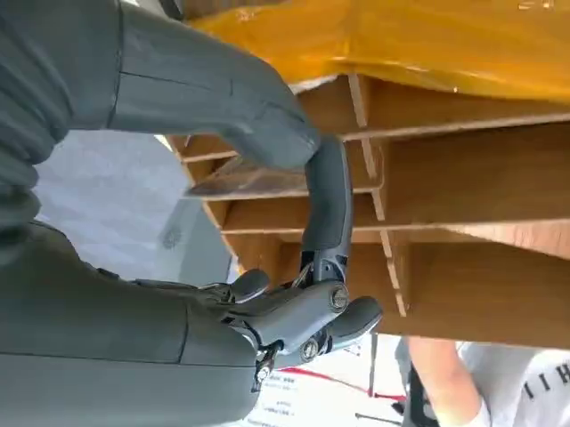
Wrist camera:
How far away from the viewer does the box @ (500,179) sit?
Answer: 17.6 cm
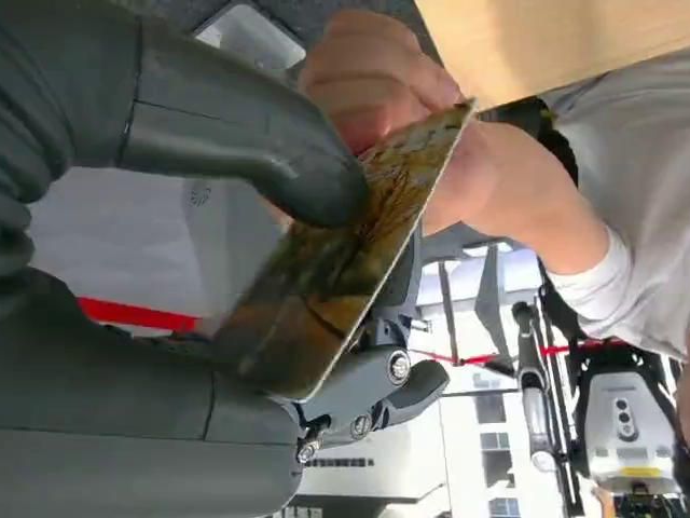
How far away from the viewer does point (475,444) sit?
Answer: 547.3 cm
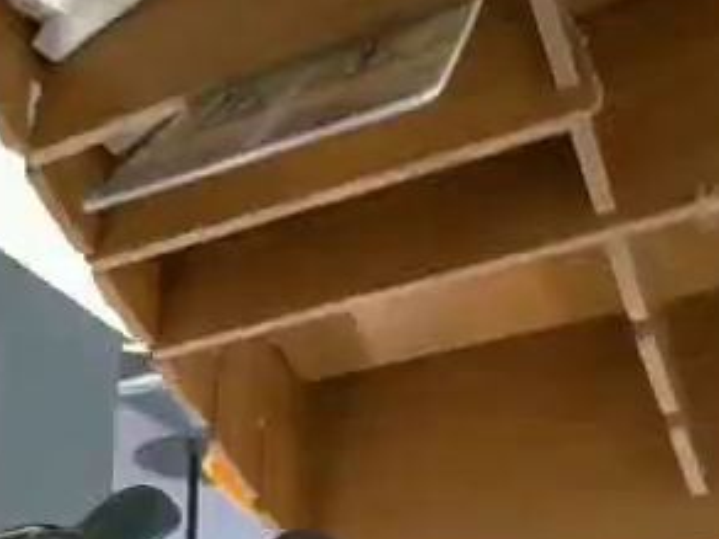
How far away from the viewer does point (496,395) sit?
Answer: 27.5 cm
